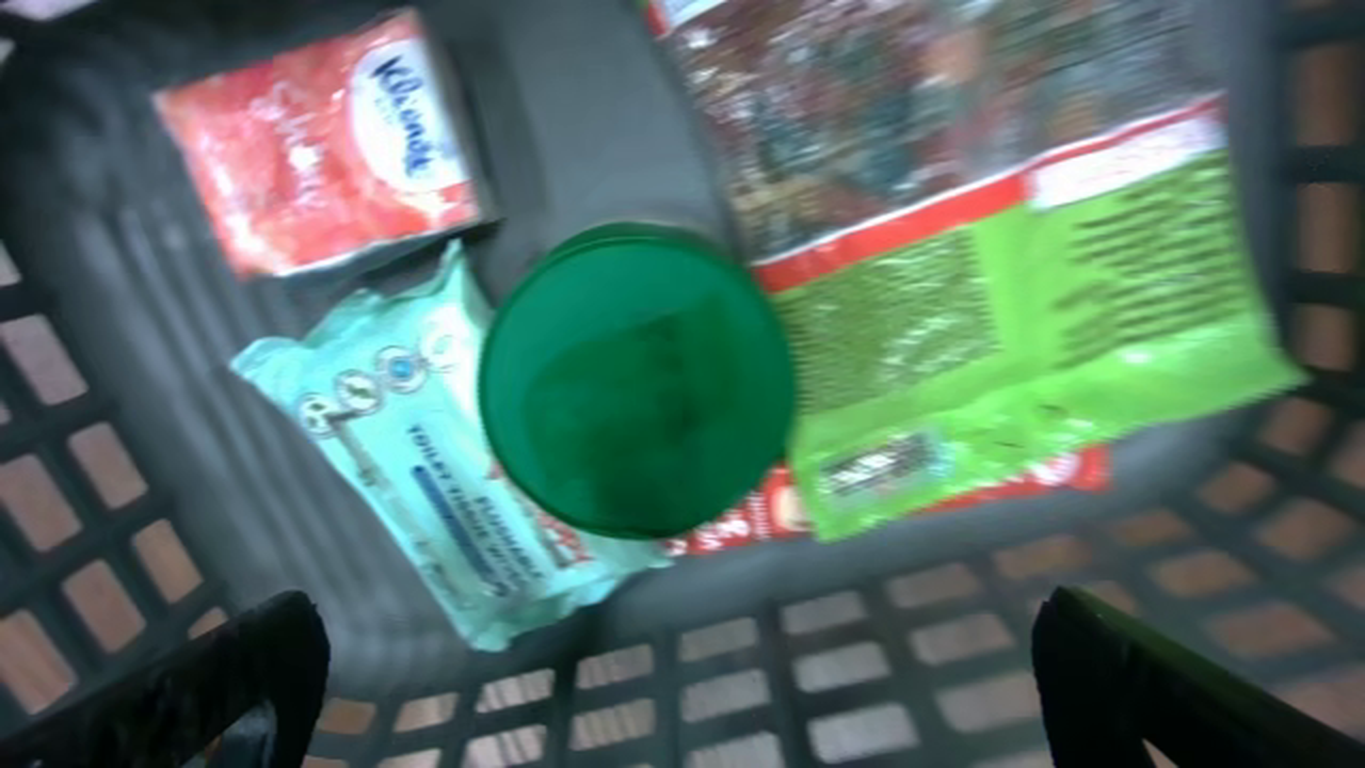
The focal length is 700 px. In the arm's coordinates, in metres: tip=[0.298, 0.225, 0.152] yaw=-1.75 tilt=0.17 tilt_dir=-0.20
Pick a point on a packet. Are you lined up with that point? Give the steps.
Packet: pixel (367, 382)
Spot straight below the gripper: (680, 438)
Error right in the image ≈ -0.087 m
Error up in the image ≈ 0.006 m
Image right, in the arm's axes = (cos(yaw), sin(yaw)) = (cos(-1.75), sin(-1.75)) = (-0.178, -0.984)
Image up, in the arm's axes = (-sin(yaw), cos(yaw)) = (0.984, -0.178)
Move = error right × image right + error up × image up = -0.087 × (-0.178, -0.984) + 0.006 × (0.984, -0.178) = (0.021, 0.085) m
Target = tip + move = (0.298, 0.225) + (0.021, 0.085) = (0.319, 0.310) m
Distance to move = √(0.021² + 0.085²) = 0.088 m
Lined up (within 0.02 m)? 0.088 ≥ 0.02, so no
